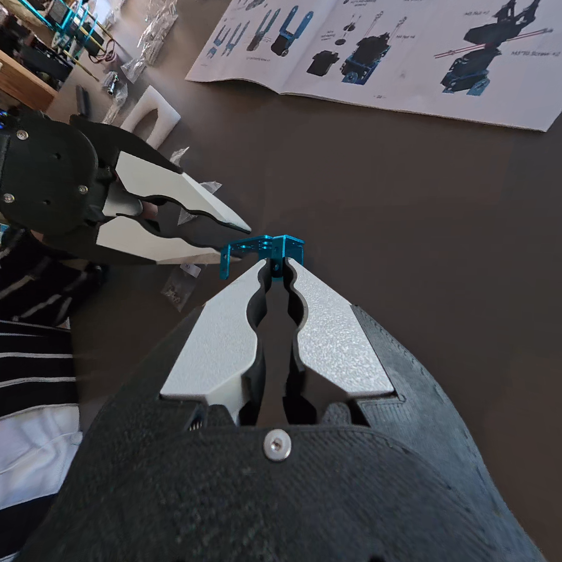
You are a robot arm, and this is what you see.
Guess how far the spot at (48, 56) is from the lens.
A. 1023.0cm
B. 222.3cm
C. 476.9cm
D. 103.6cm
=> B
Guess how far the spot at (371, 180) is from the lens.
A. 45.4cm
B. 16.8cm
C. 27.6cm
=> B
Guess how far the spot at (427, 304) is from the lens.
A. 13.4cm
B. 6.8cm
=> A
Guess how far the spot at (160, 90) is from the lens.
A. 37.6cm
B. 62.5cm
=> A
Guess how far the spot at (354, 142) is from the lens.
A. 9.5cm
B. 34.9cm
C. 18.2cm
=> C
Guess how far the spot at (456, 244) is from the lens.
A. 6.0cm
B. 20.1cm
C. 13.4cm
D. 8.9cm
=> C
